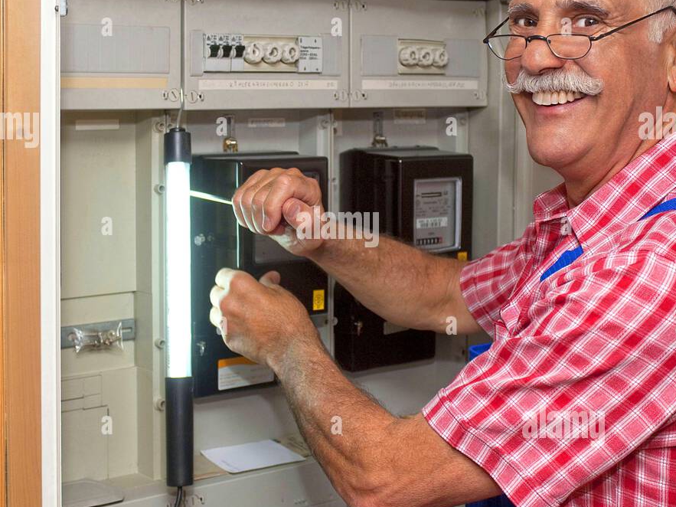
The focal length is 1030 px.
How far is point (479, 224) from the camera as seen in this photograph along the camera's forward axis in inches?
110

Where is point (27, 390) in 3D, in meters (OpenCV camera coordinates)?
(-0.53, 0.23, 1.74)

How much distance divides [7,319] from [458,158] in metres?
1.21

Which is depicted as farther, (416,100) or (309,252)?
(416,100)

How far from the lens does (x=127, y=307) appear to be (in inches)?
93.4

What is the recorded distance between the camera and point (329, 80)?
2.41 m

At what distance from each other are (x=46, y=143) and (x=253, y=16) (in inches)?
33.8

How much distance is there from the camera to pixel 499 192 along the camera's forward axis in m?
2.73

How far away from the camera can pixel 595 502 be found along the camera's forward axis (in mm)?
1544

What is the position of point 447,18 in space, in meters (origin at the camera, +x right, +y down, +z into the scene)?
(0.28, -0.59, 2.61)

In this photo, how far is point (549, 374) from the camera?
1446 millimetres

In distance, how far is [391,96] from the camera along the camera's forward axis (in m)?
2.51

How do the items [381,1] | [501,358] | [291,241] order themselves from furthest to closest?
[381,1] → [291,241] → [501,358]

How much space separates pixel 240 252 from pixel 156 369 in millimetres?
338

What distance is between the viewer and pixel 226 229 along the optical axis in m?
2.30

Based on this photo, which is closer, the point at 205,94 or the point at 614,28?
the point at 614,28

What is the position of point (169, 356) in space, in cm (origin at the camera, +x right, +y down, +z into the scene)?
(-35, 21, 214)

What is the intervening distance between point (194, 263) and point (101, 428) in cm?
43

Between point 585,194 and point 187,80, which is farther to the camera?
point 187,80

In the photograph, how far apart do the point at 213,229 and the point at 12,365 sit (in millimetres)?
602

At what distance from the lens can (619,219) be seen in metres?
1.63

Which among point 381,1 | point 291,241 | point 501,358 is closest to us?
point 501,358

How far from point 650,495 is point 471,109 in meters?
1.48
